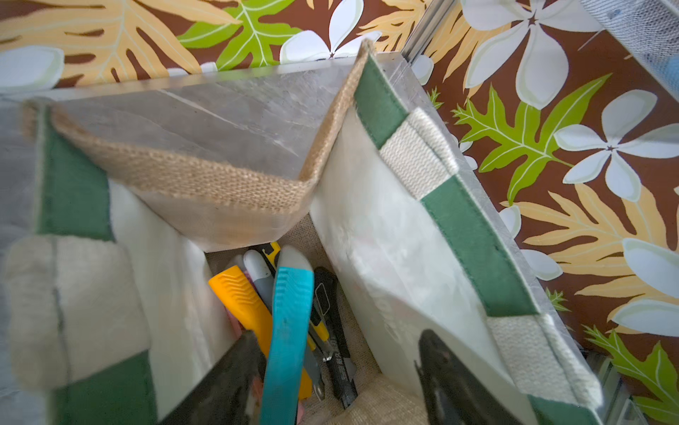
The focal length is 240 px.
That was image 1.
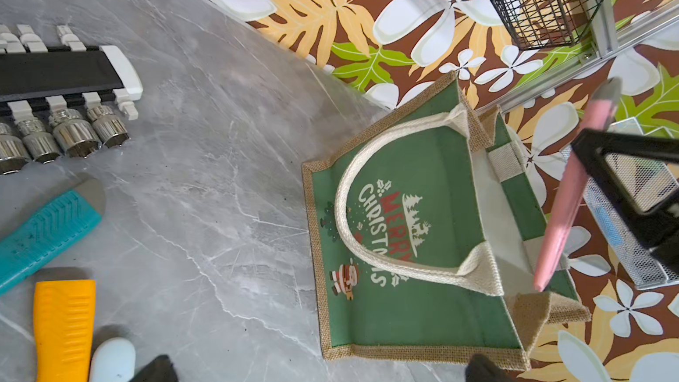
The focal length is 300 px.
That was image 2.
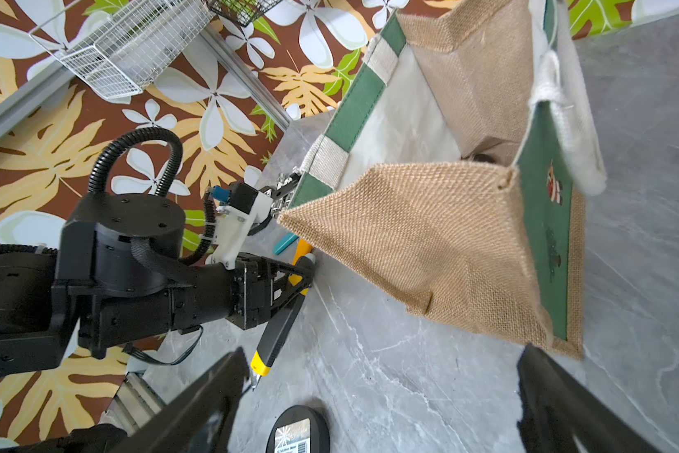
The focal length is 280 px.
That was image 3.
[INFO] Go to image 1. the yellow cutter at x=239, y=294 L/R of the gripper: left
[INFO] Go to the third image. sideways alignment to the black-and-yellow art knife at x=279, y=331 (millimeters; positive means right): -129
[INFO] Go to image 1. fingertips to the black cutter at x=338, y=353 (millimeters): 216
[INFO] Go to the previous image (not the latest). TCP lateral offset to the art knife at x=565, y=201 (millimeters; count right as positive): +180
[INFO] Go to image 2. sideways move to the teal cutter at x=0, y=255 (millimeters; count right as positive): -216
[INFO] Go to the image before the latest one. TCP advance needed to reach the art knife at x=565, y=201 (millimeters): 131
